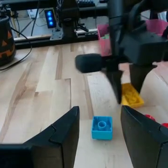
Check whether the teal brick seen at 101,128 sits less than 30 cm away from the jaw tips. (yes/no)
Yes
